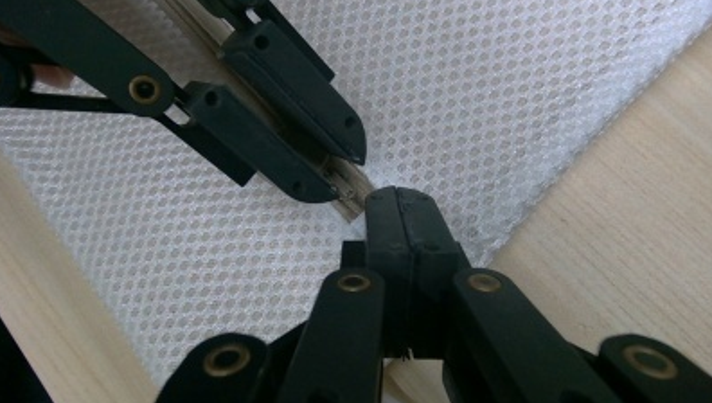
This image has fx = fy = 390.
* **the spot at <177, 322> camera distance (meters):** 0.12
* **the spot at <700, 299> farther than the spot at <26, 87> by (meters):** 0.03
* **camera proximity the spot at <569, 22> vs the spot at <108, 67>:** spot at <108, 67>
